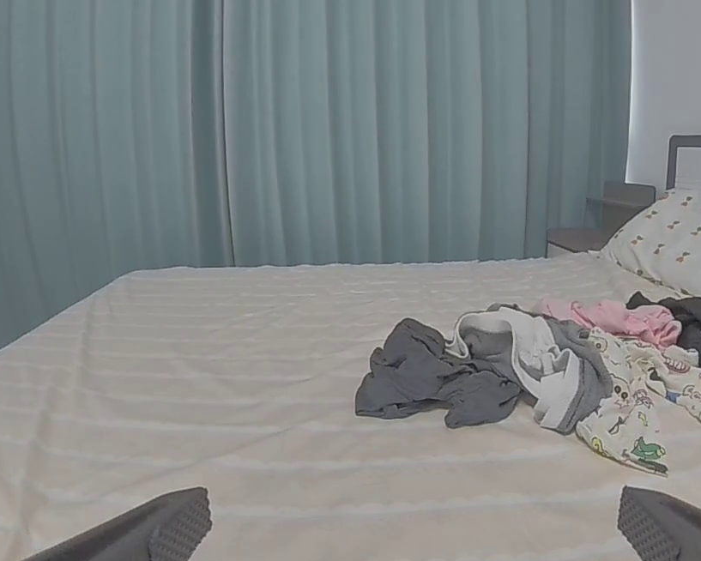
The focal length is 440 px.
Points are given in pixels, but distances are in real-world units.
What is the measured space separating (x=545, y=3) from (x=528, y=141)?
1.916 feet

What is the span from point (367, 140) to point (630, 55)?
120.6 centimetres

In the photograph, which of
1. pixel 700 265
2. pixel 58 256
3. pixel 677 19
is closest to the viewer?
pixel 700 265

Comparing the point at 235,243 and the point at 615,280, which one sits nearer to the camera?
the point at 615,280

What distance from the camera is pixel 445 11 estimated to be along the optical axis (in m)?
1.488

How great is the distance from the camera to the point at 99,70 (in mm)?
1500

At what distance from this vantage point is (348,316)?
990mm

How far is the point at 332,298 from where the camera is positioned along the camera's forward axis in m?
1.127

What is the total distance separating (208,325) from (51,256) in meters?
1.180

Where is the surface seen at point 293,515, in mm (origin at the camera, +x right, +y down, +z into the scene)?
(-62, 237, 422)

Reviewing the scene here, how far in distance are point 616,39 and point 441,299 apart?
57.51 inches

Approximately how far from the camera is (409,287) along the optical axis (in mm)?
1189

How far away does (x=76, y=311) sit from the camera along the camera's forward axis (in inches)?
43.60

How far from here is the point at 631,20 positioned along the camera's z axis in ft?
4.880

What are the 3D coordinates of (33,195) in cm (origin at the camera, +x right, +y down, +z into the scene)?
(-129.7, -33.6, 161.8)

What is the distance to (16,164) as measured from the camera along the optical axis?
1583 millimetres

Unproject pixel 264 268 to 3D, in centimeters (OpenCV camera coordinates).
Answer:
(-28.2, -4.0, 146.2)

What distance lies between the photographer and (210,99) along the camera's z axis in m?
1.545

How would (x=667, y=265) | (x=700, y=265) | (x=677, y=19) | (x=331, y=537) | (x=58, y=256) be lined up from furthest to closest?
(x=58, y=256)
(x=677, y=19)
(x=667, y=265)
(x=700, y=265)
(x=331, y=537)

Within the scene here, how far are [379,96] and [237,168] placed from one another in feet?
1.927

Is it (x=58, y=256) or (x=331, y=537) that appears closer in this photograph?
(x=331, y=537)

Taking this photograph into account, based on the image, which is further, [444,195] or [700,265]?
[444,195]

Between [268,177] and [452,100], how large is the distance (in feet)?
2.456
